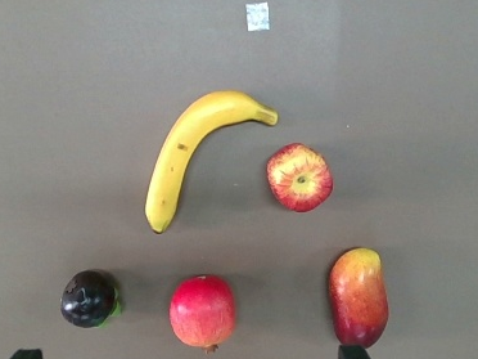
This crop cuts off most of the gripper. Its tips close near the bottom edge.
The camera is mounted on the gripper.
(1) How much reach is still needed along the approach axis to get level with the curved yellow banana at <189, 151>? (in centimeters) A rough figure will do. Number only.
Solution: 38
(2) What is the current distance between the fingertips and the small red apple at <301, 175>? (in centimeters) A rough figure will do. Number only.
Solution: 37
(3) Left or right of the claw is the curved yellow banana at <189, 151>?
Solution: left
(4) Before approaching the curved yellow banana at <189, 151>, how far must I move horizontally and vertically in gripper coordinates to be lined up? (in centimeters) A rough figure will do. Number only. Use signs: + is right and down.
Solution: -3, -5
